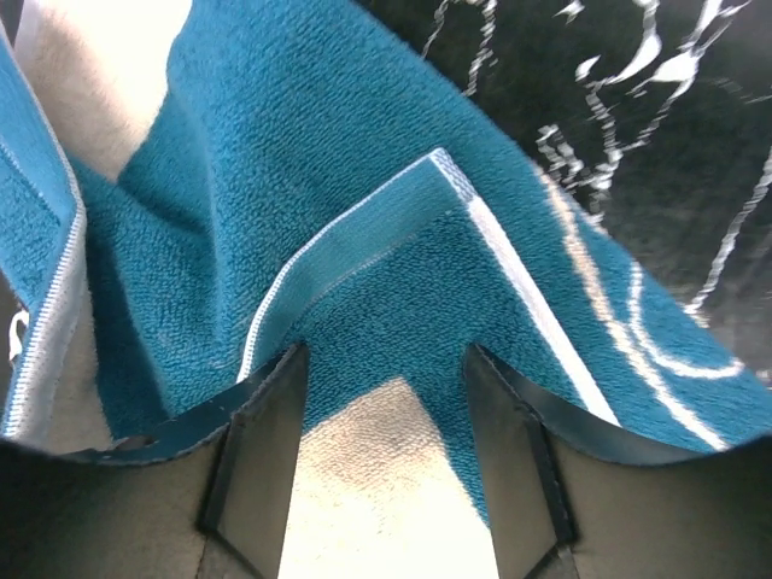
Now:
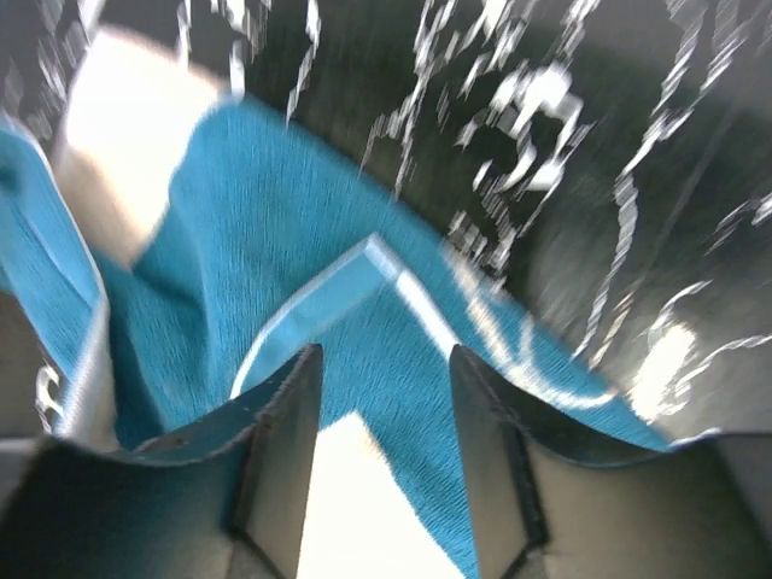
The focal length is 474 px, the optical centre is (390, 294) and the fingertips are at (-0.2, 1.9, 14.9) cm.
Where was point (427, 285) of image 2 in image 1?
[504, 217]
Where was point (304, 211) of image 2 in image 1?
[349, 104]
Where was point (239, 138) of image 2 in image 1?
out of view
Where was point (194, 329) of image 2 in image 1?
[199, 260]
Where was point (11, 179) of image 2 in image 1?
out of view
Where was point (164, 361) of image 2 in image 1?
[159, 299]
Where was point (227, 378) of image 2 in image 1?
[241, 325]
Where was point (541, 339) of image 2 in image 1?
[652, 293]
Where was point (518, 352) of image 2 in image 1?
[622, 308]
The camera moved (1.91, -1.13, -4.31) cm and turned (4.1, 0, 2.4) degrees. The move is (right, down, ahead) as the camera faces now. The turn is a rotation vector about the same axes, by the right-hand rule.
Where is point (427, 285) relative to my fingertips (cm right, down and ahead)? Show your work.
Match in image 1: (504, 217)
Lens distortion: small
With the camera's turn undone = (504, 217) rotated by (-4.1, 0, -2.4) degrees = (500, 247)
Shift in x = 500 - 427 = 73 px
Pixels from centre = 500 - 390 = 110 px
Depth = (focal length × move right - pixels from centre × move ahead) / shift = (474 × 1.91 - 110 × (-4.31)) / 73 = (905.34 - (-474.1)) / 73 = 1379.44 / 73 = 18.9 cm
Right of the camera = (x - centre x) × depth / focal length = (427 - 390) × 18.9 / 474 = 1.5 cm
Down from the camera = (y - centre y) × depth / focal length = (285 - 294) × 18.9 / 474 = -0.4 cm
From the fingertips = (right, down, depth) - fingertips = (1.5, -0.4, 18.9) - (-0.2, 1.9, 14.9) = (1.7, -2.3, 4.0) cm
Between the fingers? no
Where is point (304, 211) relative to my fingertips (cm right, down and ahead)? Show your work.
Match in image 1: (349, 104)
Lens distortion: small
With the camera's turn undone = (349, 104) rotated by (-4.1, 0, -2.4) degrees = (343, 144)
Shift in y = 144 - 211 = -67 px
Pixels from centre = 144 - 294 = -150 px
Depth = (focal length × move down - pixels from centre × move ahead) / shift = (474 × (-1.13) - (-150) × (-4.31)) / (-67) = (-535.62 - 646.5) / (-67) = -1182.12 / (-67) = 17.6 cm
Right of the camera = (x - centre x) × depth / focal length = (304 - 390) × 17.6 / 474 = -3.2 cm
Down from the camera = (y - centre y) × depth / focal length = (211 - 294) × 17.6 / 474 = -3.1 cm
From the fingertips = (right, down, depth) - fingertips = (-3.2, -3.1, 17.6) - (-0.2, 1.9, 14.9) = (-3.0, -5.0, 2.7) cm
Between the fingers? no
